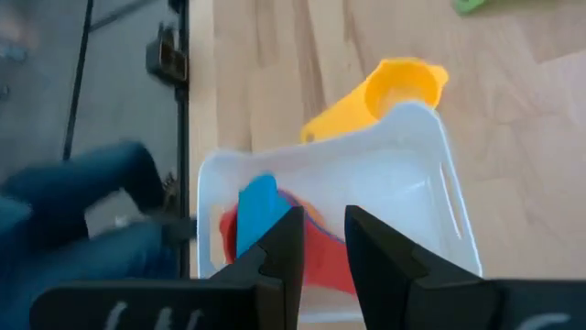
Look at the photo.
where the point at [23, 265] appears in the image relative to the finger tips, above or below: below
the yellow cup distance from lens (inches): 10.6
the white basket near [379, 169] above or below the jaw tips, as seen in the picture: above
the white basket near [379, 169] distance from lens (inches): 10.8
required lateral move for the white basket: right
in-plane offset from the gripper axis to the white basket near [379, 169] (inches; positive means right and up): 2.7, -1.7
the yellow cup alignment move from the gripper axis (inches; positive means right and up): 3.5, 1.4
